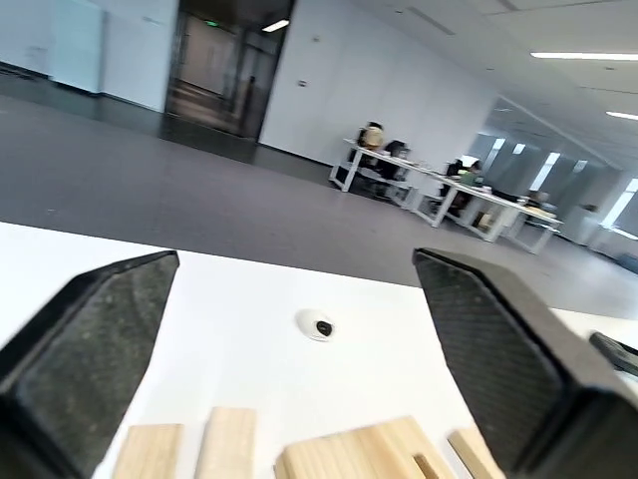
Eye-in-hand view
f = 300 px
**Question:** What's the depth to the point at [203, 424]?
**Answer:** Around 242 mm.

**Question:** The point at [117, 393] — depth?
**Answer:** Around 66 mm.

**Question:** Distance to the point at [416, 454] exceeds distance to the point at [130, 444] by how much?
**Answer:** Around 61 mm.

